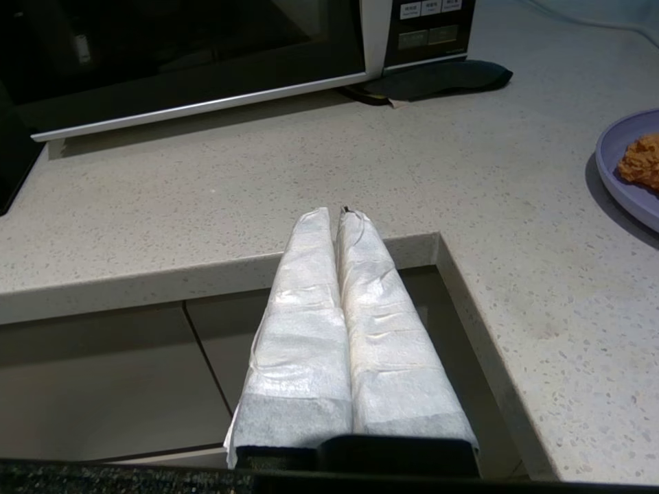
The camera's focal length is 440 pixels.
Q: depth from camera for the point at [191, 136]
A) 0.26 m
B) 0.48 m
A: B
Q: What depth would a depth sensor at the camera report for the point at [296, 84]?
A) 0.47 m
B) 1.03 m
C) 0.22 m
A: A
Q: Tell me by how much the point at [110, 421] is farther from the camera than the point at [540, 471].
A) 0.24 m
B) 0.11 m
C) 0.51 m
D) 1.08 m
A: A
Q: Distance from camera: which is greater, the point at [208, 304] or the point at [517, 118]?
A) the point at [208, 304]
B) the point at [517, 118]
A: B
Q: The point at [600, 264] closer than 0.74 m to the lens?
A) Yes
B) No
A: A
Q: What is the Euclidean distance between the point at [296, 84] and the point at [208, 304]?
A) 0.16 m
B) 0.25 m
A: B
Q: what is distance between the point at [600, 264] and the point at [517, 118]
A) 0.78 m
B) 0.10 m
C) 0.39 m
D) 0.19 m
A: D
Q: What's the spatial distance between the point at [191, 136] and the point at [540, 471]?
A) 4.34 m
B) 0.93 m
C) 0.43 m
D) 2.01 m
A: C
